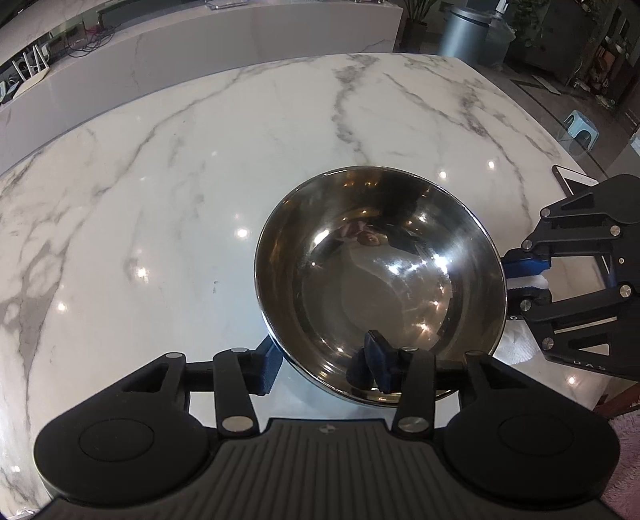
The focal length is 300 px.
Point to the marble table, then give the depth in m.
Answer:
[200, 180], 0.239 m

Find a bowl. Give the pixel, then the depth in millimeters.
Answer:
(380,272), 179 millimeters

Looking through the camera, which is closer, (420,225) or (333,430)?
(333,430)

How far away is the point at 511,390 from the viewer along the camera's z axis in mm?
65

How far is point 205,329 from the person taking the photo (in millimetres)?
182

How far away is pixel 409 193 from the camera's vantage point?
17.0 centimetres

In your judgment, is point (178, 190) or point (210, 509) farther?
point (178, 190)

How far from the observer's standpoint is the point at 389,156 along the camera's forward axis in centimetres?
27.7

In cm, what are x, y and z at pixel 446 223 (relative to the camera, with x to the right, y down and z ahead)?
(7.3, -2.6, 17.0)

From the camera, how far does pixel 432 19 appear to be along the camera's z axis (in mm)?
1268

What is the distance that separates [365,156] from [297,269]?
162mm

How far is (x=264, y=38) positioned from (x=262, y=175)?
1.207 metres

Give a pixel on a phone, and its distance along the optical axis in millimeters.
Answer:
(572, 180), 309 millimeters

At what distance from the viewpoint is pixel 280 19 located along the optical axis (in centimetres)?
94.8

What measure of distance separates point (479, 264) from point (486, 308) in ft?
0.088

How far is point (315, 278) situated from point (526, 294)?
0.133 m

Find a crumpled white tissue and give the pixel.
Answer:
(528, 282)

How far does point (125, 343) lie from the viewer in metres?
0.168

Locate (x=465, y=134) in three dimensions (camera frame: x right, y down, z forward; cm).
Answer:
(17.6, -16.6, 32.1)

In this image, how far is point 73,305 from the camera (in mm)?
173

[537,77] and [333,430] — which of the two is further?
[537,77]
